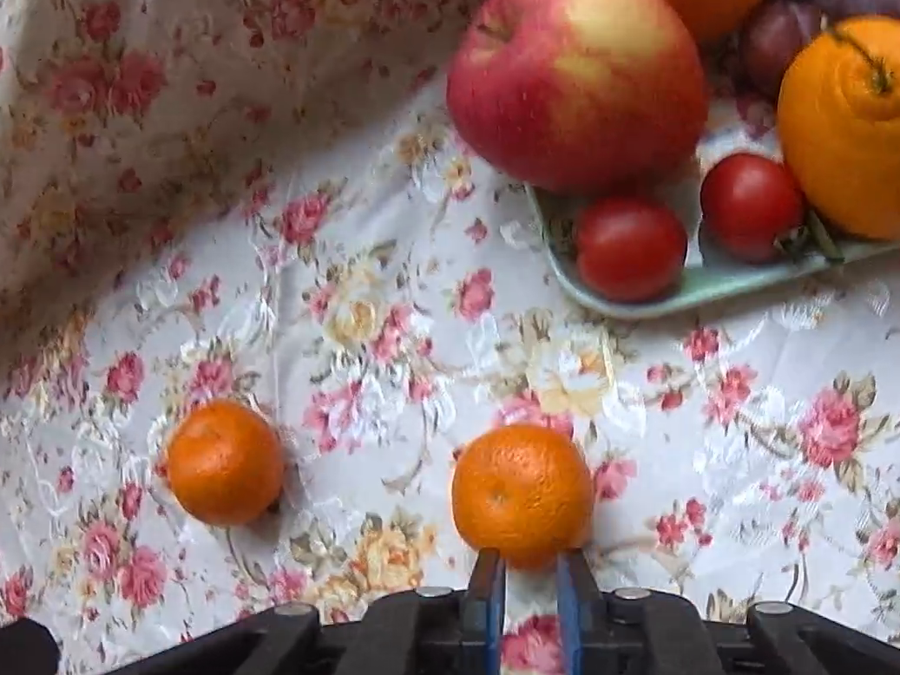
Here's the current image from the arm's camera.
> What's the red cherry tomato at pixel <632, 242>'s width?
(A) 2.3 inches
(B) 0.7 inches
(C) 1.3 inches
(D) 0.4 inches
(C) 1.3 inches
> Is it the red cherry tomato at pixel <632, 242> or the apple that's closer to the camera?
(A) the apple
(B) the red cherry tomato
(A) the apple
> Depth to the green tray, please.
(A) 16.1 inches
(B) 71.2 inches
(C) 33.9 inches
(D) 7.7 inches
(D) 7.7 inches
